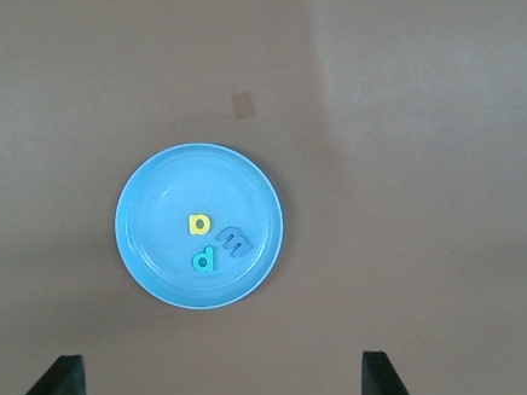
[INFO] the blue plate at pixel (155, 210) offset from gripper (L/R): Left: 11.1 cm
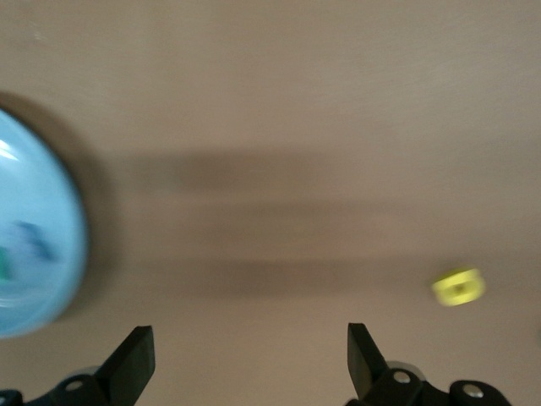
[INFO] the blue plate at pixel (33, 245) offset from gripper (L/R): Left: 18.5 cm
